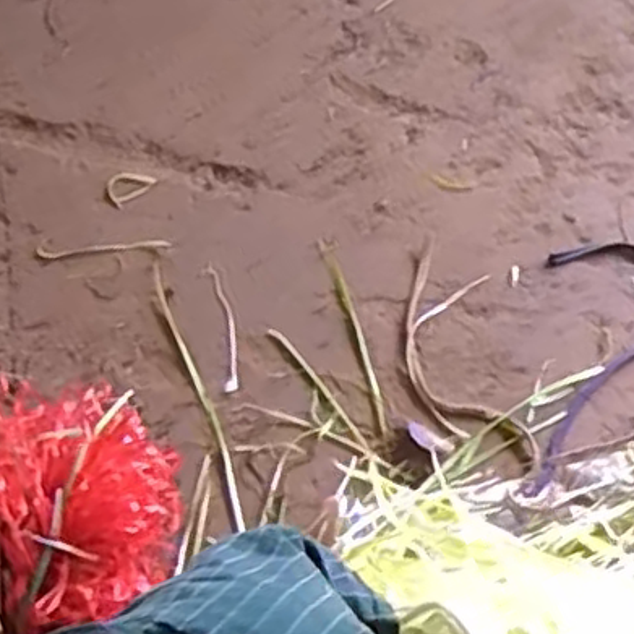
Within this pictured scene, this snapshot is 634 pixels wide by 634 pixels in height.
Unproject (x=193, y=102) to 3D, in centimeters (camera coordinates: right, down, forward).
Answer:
(-16.0, -27.9, 123.0)

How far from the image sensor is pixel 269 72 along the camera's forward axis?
4.262ft

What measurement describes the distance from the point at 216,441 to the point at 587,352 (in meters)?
0.430

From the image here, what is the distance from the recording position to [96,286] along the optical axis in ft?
3.445

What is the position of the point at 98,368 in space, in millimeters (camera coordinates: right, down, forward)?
(-226, 54, 985)

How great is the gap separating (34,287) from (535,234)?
0.590 metres

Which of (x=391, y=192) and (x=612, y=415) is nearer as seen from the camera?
(x=612, y=415)

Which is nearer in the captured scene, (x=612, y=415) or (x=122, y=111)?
(x=612, y=415)

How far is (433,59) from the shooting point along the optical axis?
4.441ft

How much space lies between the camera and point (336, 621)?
43.0 cm

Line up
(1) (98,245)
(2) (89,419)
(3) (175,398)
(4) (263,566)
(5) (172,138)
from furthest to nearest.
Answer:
(5) (172,138) > (1) (98,245) > (3) (175,398) > (2) (89,419) > (4) (263,566)

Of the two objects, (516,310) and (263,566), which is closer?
(263,566)

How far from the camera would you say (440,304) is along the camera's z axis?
108.1 cm

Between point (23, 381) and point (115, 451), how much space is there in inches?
6.22

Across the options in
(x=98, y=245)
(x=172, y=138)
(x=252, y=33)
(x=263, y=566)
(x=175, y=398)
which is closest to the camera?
(x=263, y=566)

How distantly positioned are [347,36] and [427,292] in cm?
48.3

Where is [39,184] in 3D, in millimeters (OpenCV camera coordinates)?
(-330, -158, 1133)

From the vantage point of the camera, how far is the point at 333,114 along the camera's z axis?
4.140 ft

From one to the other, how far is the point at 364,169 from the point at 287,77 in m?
0.199

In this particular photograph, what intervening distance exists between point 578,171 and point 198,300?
538 mm

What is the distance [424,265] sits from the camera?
1.102 metres

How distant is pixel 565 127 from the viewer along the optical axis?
1269mm

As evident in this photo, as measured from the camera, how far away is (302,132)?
123.1 cm
